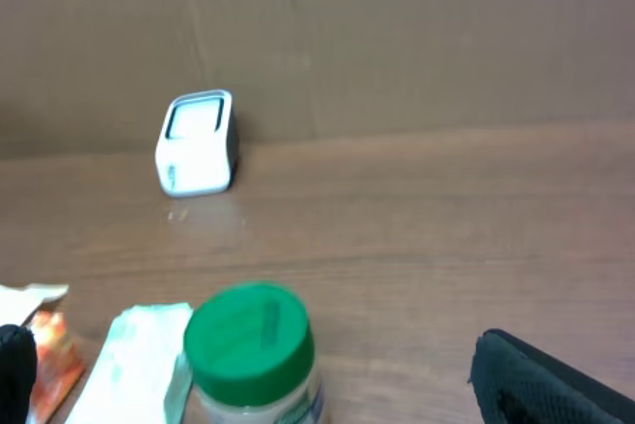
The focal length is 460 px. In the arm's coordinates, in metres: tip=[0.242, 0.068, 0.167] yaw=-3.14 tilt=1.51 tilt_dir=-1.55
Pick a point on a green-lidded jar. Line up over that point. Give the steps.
Green-lidded jar: pixel (251, 352)
Spot straight below the gripper: below the image
Offset right in the image ≈ -0.024 m
Offset up in the image ≈ 0.087 m
Image right, in the arm's axes = (cos(yaw), sin(yaw)) = (cos(-3.14), sin(-3.14)) = (-1.000, -0.002)
Image up, in the arm's axes = (-sin(yaw), cos(yaw)) = (0.002, -1.000)
Move = offset right × image right + offset up × image up = -0.024 × (-1.000, -0.002) + 0.087 × (0.002, -1.000) = (0.024, -0.087) m
Goal = tip + move = (0.242, 0.068) + (0.024, -0.087) = (0.266, -0.019) m
Length of the move = √(0.024² + (-0.087)²) = 0.090 m
Lined up to begin with (within 0.02 m)? 0.090 ≥ 0.02, so no
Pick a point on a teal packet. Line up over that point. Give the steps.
Teal packet: pixel (137, 368)
Spot straight below the gripper: below the image
Offset right in the image ≈ -0.114 m
Offset up in the image ≈ 0.138 m
Image right, in the arm's axes = (cos(yaw), sin(yaw)) = (cos(-3.14), sin(-3.14)) = (-1.000, -0.002)
Image up, in the arm's axes = (-sin(yaw), cos(yaw)) = (0.002, -1.000)
Move = offset right × image right + offset up × image up = -0.114 × (-1.000, -0.002) + 0.138 × (0.002, -1.000) = (0.114, -0.138) m
Goal = tip + move = (0.242, 0.068) + (0.114, -0.138) = (0.356, -0.070) m
Length of the move = √(0.114² + (-0.138)²) = 0.179 m
Lined up to begin with (within 0.02 m)? 0.179 ≥ 0.02, so no
